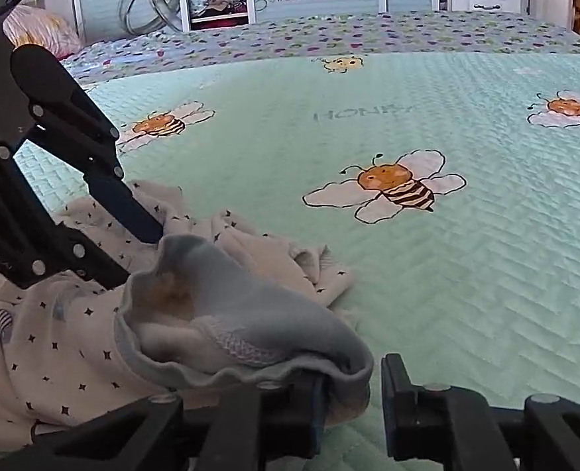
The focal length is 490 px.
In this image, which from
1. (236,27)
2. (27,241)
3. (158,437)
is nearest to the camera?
(158,437)

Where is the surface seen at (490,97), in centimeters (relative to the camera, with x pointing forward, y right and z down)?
(61.8, 27.0, -19.2)

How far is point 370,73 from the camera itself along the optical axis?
783 mm

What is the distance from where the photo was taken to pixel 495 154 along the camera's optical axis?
1.472 ft

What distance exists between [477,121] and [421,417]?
1.690 feet

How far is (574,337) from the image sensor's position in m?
0.230

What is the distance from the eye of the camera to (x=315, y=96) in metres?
0.687

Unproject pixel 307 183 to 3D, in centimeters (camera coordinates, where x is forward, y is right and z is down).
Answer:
(43.7, 1.5, -4.6)

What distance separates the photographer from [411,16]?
1406 mm

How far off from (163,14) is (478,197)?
8.428ft

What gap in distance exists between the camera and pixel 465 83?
2.259 ft

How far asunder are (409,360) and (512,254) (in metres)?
0.119

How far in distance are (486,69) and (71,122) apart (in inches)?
28.41

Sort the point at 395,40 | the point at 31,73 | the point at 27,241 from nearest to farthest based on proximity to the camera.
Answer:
the point at 27,241 → the point at 31,73 → the point at 395,40

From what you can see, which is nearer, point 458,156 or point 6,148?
point 6,148

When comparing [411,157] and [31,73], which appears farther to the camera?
[411,157]

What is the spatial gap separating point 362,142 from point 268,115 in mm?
170

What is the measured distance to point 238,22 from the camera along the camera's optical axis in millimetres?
2519

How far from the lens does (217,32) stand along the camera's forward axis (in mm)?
1493

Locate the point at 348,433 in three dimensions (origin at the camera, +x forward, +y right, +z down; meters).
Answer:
(0.207, 0.024, 0.088)

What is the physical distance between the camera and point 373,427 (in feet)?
0.678

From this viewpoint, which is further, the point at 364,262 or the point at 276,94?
the point at 276,94

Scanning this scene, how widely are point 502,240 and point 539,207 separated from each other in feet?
0.209
